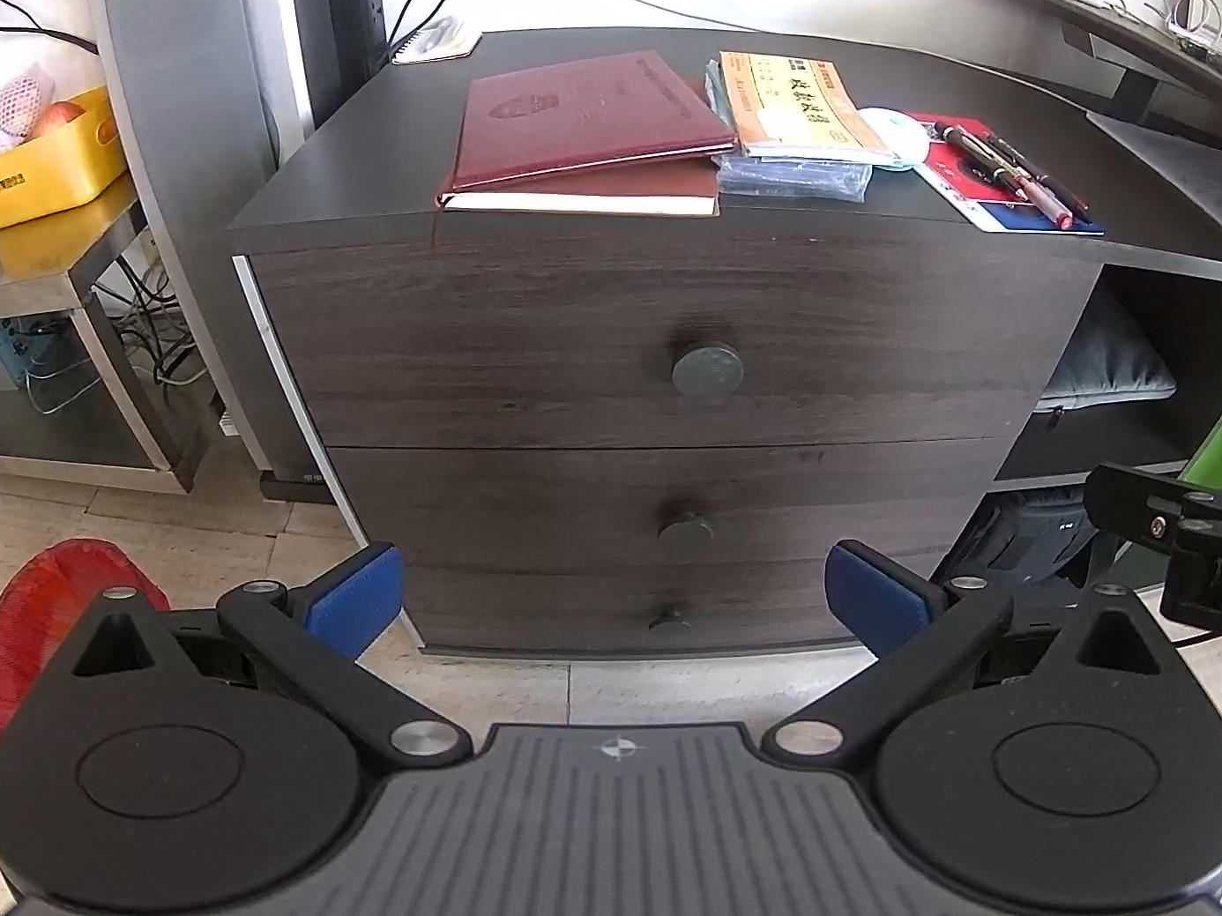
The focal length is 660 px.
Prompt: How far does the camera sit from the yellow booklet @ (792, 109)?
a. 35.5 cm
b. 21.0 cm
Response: a

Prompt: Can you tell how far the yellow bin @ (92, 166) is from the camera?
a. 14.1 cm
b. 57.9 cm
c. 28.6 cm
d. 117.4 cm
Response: b

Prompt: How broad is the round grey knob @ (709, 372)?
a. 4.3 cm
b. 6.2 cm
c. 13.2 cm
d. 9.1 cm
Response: a

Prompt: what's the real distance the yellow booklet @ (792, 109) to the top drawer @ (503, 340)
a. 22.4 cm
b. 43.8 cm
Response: a

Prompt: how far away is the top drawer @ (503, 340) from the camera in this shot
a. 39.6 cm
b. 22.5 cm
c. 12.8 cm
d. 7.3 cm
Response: a

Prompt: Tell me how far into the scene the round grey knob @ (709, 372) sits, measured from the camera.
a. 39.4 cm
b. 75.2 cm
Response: a

